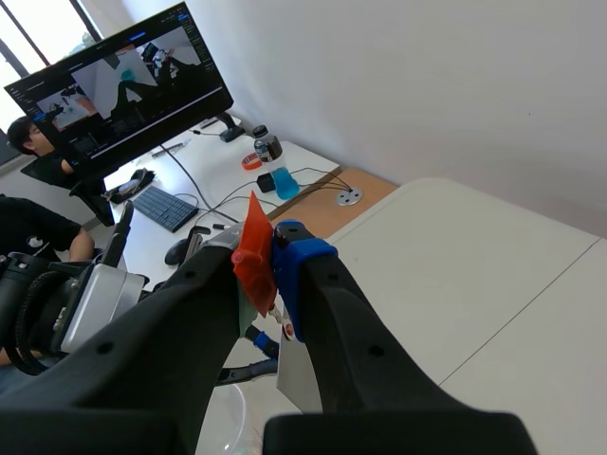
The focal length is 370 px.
So is the point at (41, 187) further from the camera than 50 inches, would you say?
yes

Would you say the point at (322, 109) or the point at (367, 48) is farther from the camera?
the point at (322, 109)

what is distance of the point at (504, 106) to the camera
I need it in inches.
about 23.2 inches

How much distance separates the camera from the point at (74, 61), in inches?
about 44.3 inches

quick check: the point at (50, 119) or the point at (556, 379) closer to cam?
the point at (556, 379)

I want to know how far the point at (504, 106) is from the point at (41, 187). I need it in inches.
about 128.4 inches

